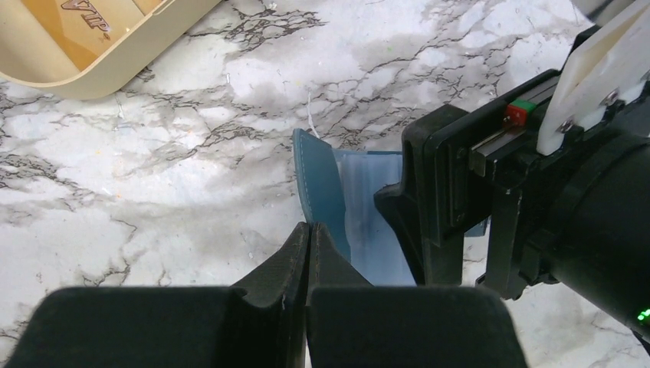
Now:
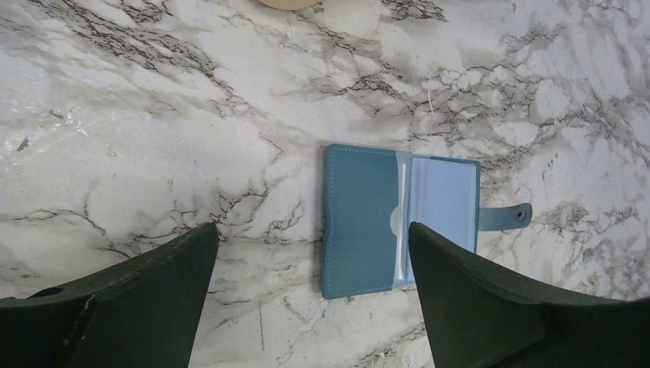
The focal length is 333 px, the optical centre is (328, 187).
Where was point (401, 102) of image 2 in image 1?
[270, 141]
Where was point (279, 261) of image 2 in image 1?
hidden
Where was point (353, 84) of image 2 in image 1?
[204, 141]
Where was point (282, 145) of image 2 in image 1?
[135, 222]
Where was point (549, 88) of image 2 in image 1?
[536, 47]
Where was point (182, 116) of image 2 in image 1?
[37, 219]
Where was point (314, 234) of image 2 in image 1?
hidden
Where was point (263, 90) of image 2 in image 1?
[106, 176]
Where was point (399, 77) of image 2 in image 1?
[263, 115]
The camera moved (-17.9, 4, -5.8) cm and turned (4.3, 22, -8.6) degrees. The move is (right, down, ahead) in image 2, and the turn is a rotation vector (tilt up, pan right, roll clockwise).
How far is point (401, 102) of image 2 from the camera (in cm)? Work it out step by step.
Same point in image 1: (270, 141)
Lens distortion: small
Without the rotation = (270, 141) rotated by (-4.3, -22, 8.6) degrees = (130, 141)
Shift in x = 130 − 401 = -271 px
Pixels from centre = 130 − 328 = -198 px
Depth = (focal length × move right − pixels from centre × move ahead) / shift = (333 × (-17.9) − (-198) × (-5.8)) / (-271) = (-5960.7 − 1148.4) / (-271) = -7109.1 / (-271) = 26.2 cm
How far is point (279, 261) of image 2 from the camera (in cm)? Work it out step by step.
Same point in image 1: hidden, so can't triangulate
Estimated depth ≈ 21.5 cm
